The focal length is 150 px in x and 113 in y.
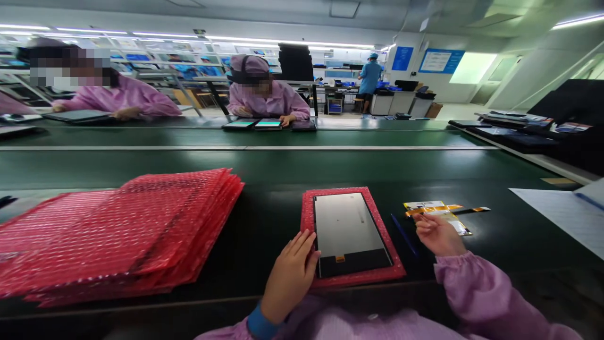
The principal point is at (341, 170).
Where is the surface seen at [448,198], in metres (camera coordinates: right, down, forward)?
(0.824, 0.289, 1.154)

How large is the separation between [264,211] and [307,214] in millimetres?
1064

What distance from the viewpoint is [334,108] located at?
11.762 ft

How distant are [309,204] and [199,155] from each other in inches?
46.44

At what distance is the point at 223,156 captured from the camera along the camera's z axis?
1.119 meters

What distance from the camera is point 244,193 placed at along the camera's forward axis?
1.225 meters

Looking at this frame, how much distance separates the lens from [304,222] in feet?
1.238

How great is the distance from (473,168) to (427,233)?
98.8cm

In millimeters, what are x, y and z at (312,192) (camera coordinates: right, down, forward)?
(-90, 90, 465)

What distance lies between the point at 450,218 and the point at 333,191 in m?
0.350

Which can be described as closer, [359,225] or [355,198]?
[359,225]

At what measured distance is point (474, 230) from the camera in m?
1.229

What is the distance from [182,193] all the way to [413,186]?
124.6 cm

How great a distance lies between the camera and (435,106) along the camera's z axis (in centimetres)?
379.9

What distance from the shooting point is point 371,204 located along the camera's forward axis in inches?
17.04

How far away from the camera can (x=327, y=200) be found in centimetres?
43.8

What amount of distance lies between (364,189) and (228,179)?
388mm

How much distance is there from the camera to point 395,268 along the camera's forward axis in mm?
294

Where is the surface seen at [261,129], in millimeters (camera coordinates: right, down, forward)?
(-498, -339, 942)
